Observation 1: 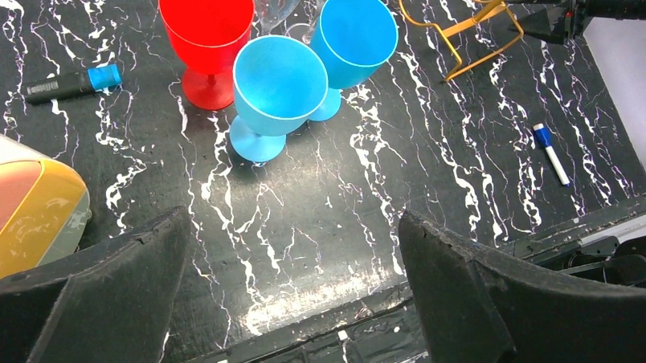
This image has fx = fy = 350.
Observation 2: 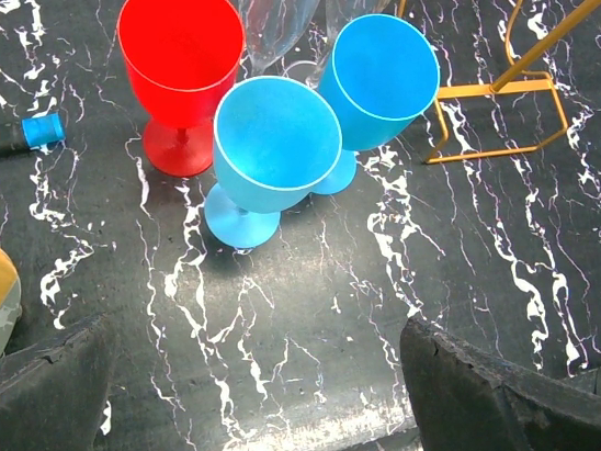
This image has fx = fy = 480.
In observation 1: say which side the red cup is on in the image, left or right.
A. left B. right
A
